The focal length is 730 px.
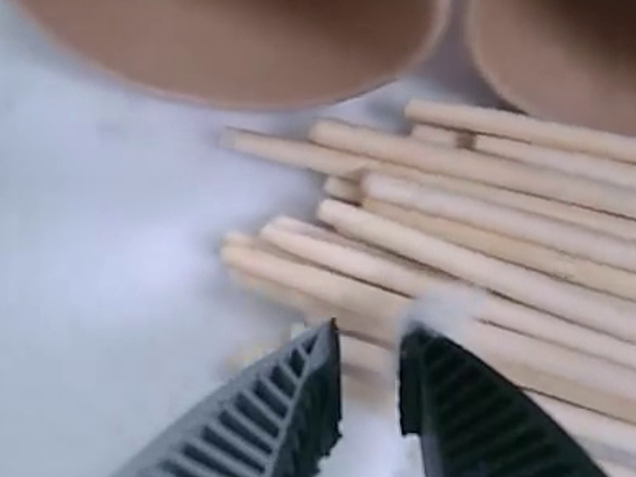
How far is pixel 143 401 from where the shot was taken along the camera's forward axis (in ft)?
0.477

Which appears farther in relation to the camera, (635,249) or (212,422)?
(635,249)

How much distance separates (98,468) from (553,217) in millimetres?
98

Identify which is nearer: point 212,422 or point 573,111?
point 212,422

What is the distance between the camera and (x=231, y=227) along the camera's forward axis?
0.152 metres

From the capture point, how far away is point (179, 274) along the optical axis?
0.493 feet

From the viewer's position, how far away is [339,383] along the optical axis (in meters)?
0.127

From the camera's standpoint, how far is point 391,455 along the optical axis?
0.141m

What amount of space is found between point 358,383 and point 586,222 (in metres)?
0.054

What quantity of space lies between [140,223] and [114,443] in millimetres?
42

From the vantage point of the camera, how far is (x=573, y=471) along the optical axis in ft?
0.306

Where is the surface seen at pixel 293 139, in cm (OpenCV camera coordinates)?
(-0.5, -2.1, 15.6)

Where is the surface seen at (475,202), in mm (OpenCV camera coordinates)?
(30, -7, 138)

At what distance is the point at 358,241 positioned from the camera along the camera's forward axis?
0.459ft

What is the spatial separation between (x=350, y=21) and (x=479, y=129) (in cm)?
3.4

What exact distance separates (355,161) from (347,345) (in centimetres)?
3.5

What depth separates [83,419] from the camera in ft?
0.477

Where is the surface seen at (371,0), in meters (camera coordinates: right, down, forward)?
(0.011, -0.047, 0.144)

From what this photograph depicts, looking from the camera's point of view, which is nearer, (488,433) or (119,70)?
(488,433)

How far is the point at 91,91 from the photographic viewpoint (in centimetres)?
15.9
